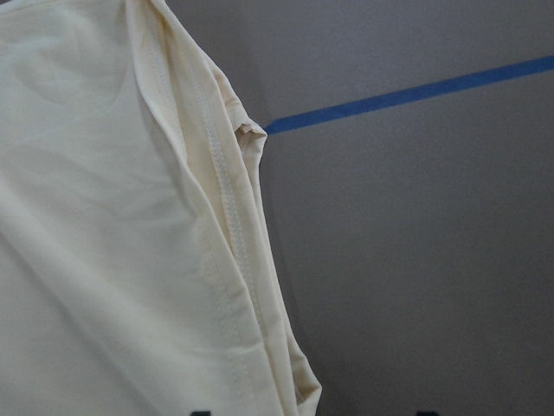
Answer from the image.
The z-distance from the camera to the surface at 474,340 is 0.199 meters.
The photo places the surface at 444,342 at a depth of 0.200 meters.
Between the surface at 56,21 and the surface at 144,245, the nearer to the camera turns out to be the surface at 144,245.
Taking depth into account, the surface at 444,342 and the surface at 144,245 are 0.172 meters apart.
